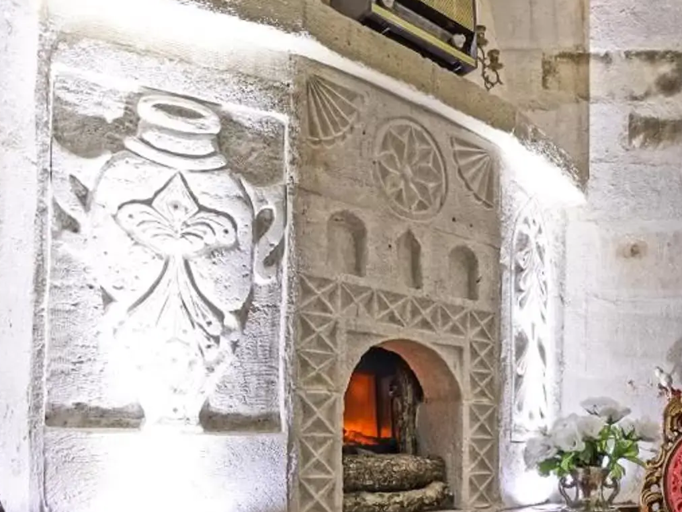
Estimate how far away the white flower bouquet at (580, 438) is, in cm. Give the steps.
Endpoints: (528, 440), (651, 439)
Actual size ≈ 31.1 cm
Size in the image = √((651 − 528)² + (440 − 439)²) = 123 px
Focal length ≈ 840 px
Distance from the camera = focal length × actual size / size in the image = 840 × 31.1 / 123 = 212.4 cm
